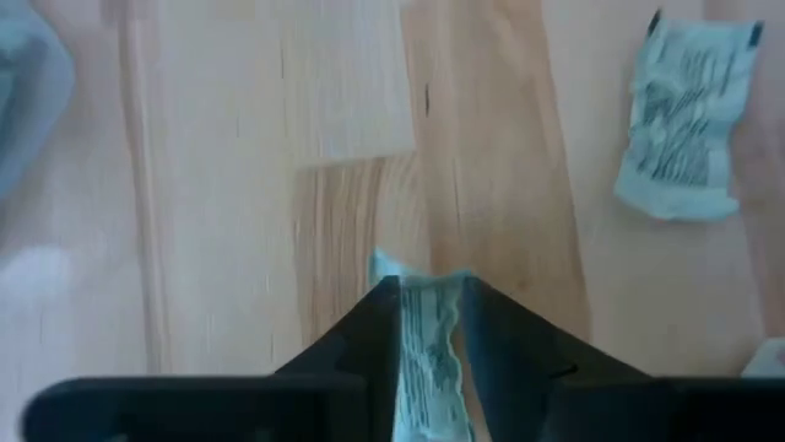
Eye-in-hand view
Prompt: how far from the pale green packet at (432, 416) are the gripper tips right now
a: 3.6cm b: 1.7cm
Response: a

